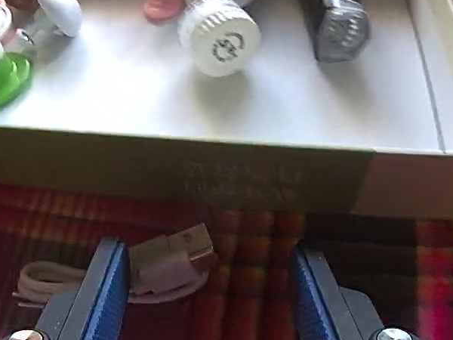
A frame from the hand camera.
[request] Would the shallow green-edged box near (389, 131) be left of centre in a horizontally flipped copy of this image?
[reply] yes
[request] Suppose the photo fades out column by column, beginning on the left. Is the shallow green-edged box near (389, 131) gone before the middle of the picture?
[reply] no
